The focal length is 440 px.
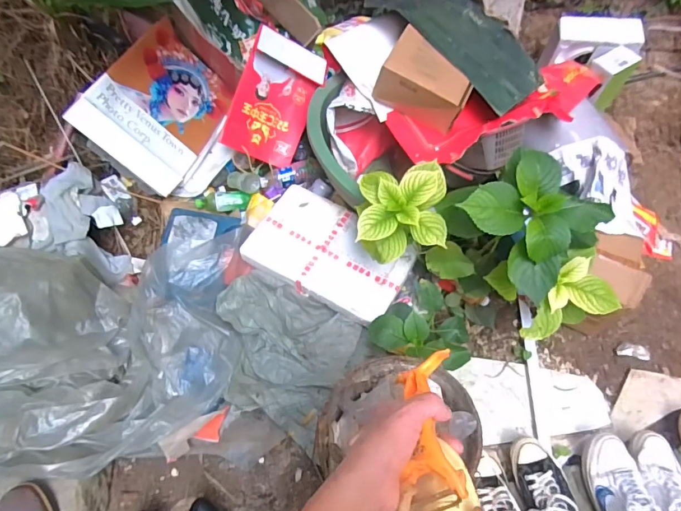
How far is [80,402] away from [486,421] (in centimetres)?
97.3

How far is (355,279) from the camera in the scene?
3.959 feet

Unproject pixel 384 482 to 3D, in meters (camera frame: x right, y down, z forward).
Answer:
(0.034, 0.176, 0.345)

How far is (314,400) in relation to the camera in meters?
1.06

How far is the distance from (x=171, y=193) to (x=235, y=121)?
11.67 inches

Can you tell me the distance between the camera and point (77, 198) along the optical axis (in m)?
1.20

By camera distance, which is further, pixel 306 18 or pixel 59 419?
pixel 306 18

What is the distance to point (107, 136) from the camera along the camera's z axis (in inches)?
49.24

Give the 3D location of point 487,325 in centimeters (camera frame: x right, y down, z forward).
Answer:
(40.7, 19.3, 123.6)

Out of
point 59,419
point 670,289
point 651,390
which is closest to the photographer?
point 59,419

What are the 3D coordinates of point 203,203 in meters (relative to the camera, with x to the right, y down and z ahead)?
(-0.434, -0.165, 1.394)

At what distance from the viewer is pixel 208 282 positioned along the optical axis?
1214 millimetres

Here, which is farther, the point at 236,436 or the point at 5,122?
the point at 5,122

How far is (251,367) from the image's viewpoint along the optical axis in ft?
3.78

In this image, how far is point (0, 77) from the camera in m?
1.29

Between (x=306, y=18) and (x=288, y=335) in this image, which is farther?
(x=306, y=18)

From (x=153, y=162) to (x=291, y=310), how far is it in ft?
1.98

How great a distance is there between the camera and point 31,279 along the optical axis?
3.514ft

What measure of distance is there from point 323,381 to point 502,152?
76.0 cm

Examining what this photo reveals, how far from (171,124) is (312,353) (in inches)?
31.91

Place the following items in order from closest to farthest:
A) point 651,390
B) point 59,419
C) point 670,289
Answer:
point 59,419
point 651,390
point 670,289

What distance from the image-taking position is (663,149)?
1.48 meters

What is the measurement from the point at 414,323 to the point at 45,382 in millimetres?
891
